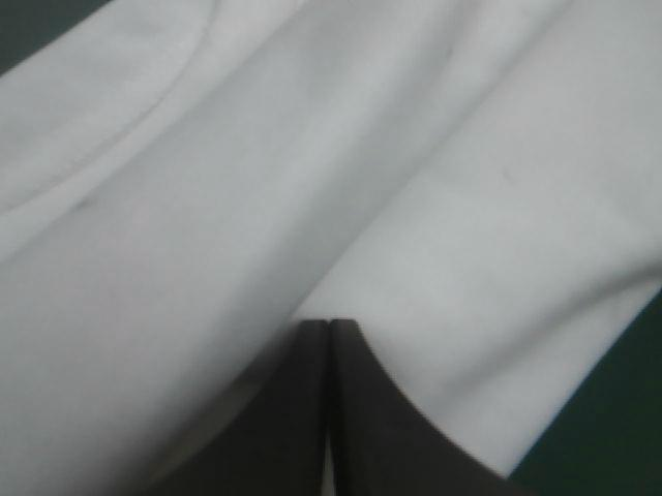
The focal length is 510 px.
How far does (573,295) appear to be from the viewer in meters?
0.147

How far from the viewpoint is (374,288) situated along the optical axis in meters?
0.131

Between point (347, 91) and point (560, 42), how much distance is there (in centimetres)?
7.7

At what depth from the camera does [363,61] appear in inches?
5.06

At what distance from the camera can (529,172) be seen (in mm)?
149

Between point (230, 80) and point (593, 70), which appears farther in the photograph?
point (593, 70)

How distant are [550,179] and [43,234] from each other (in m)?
0.133

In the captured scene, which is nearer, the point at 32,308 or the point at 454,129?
the point at 32,308

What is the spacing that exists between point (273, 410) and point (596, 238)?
11.6cm

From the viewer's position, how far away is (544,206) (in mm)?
149

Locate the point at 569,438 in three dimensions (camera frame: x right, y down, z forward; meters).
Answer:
(0.066, 0.059, 0.141)

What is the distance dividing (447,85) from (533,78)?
3.2cm

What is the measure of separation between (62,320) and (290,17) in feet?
0.289

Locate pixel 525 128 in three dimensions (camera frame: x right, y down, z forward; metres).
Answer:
(0.058, -0.028, 0.151)

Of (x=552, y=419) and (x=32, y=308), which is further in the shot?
(x=552, y=419)

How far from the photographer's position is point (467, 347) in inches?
5.30

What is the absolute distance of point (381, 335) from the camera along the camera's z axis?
0.130 m

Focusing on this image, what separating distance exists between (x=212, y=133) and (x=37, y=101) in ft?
0.121

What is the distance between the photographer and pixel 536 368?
0.144 meters

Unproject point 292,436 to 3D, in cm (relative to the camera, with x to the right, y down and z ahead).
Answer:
(-0.5, 3.0, 7.2)

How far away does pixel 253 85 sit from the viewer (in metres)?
0.122
